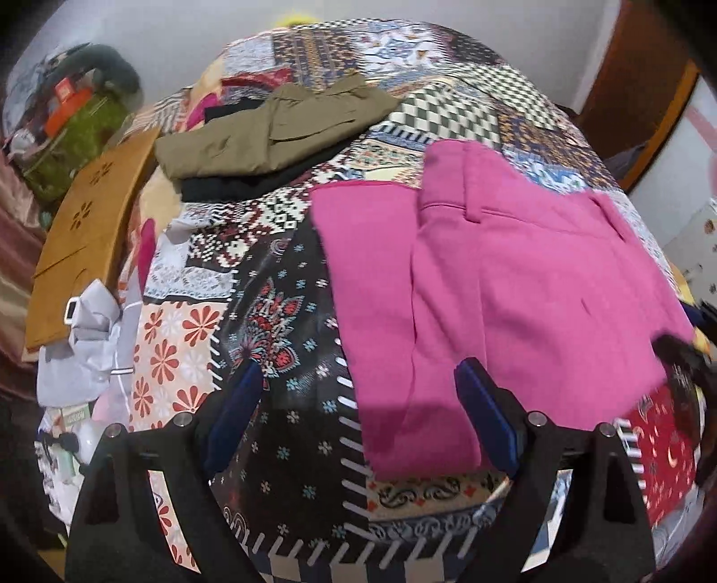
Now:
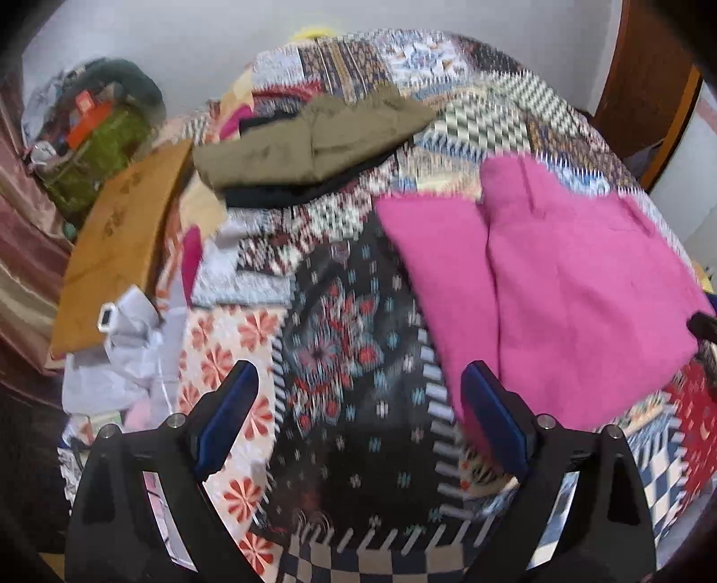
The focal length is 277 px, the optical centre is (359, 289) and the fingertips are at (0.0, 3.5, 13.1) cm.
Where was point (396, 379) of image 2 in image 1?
[309, 387]
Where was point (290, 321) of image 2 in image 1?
[227, 318]
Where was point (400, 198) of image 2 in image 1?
[333, 190]
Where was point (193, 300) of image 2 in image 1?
[146, 294]
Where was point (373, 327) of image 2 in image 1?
[290, 330]
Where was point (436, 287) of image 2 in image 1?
[352, 288]
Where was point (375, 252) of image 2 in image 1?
[310, 248]
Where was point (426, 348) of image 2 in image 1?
[340, 357]
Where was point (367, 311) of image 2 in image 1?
[291, 311]
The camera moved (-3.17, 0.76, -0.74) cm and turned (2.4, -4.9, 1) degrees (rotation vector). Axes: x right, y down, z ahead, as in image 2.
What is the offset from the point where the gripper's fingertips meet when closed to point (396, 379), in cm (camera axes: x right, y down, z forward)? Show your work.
Match in image 1: (309, 387)
Lens distortion: small
With the camera's turn undone = (309, 387) rotated by (-2.4, 4.9, -1) degrees = (334, 400)
Shift in x = 334 − 396 = -62 px
Pixels from centre = 334 − 359 = -25 px
Depth = (focal length × move right − pixels from centre × move ahead) / shift = (277 × (-3.17) − (-25) × (-0.74)) / (-62) = (-878.09 − 18.5) / (-62) = -896.59 / (-62) = 14.5 cm
Right of the camera ≈ 2.0 cm
Down from the camera ≈ 5.0 cm
From the fingertips = (right, down, depth) − fingertips = (2.0, 5.0, 14.5) − (0.0, 3.5, 13.1) = (2.0, 1.5, 1.4) cm
Between the fingers? maybe
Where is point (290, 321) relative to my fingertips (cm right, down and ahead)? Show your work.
Match in image 1: (227, 318)
Lens distortion: too large to triangulate
Depth by eye ≈ 22.3 cm
Right of the camera ≈ -5.8 cm
Down from the camera ≈ 2.7 cm
From the fingertips = (right, down, depth) − fingertips = (-5.8, 2.7, 22.3) − (0.0, 3.5, 13.1) = (-5.8, -0.8, 9.2) cm
Between the fingers? no
